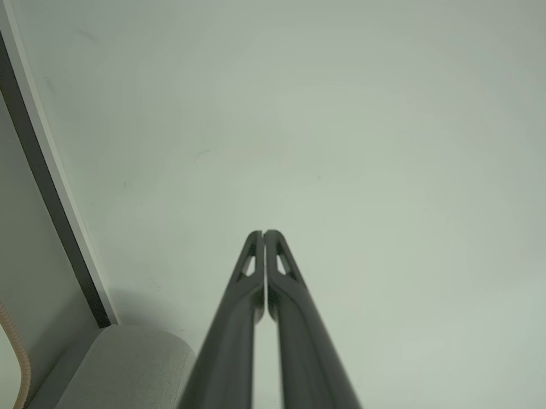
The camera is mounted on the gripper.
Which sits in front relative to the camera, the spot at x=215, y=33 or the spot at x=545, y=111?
the spot at x=215, y=33
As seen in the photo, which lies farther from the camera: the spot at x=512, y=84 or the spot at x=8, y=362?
the spot at x=512, y=84
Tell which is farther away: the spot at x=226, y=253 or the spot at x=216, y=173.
the spot at x=226, y=253
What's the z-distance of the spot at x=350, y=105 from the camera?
526 millimetres
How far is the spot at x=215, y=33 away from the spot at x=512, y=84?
535 millimetres
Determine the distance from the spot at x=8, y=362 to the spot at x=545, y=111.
1022 millimetres
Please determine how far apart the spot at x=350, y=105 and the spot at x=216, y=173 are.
291 millimetres
